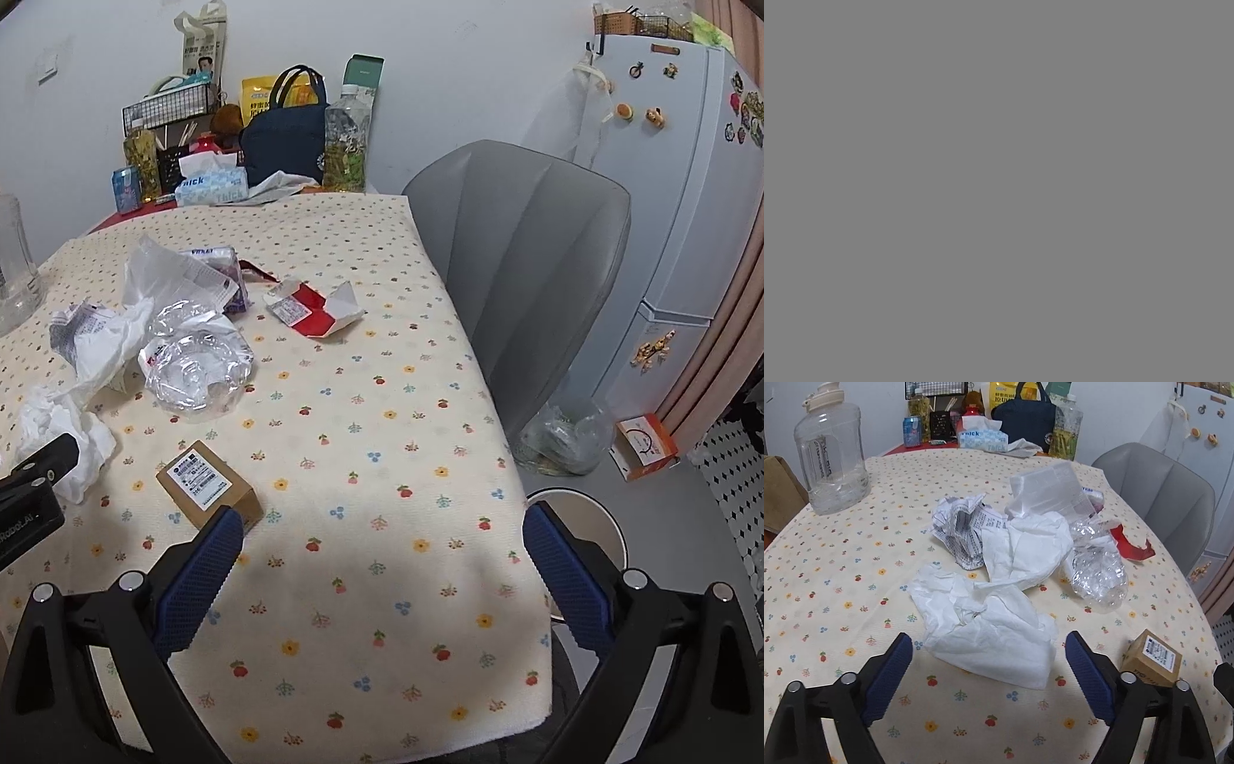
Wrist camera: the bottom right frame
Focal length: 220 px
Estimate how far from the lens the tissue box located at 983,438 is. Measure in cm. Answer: About 51.4 centimetres.
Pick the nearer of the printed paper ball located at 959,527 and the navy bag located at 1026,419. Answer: The printed paper ball.
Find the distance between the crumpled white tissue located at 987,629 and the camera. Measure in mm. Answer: About 139 millimetres.
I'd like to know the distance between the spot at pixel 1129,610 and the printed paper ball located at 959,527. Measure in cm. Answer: About 18.3 centimetres.
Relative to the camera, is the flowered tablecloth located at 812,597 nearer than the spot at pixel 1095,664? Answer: No.
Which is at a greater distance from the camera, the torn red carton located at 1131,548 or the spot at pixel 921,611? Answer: The torn red carton located at 1131,548.
